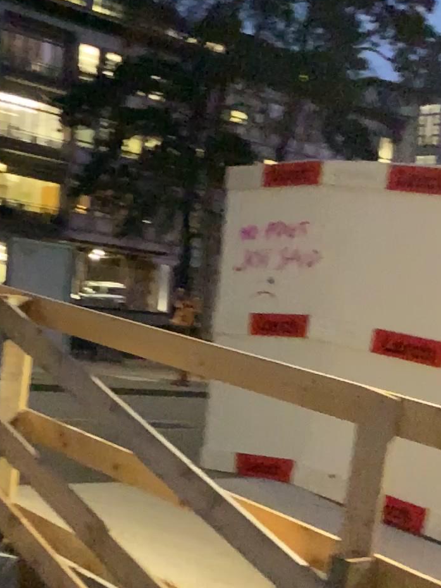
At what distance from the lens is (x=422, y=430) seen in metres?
3.11

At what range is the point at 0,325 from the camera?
429 centimetres

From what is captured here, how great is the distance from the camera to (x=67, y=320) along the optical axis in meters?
4.21

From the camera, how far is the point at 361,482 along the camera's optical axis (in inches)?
125

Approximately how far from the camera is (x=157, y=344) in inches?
149

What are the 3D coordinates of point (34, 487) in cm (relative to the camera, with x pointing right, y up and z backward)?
(-79, -82, -418)

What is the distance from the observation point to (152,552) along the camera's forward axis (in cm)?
375

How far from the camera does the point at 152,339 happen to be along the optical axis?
3827mm

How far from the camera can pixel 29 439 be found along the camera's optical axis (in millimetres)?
4233

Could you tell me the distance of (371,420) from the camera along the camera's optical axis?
3.17 meters
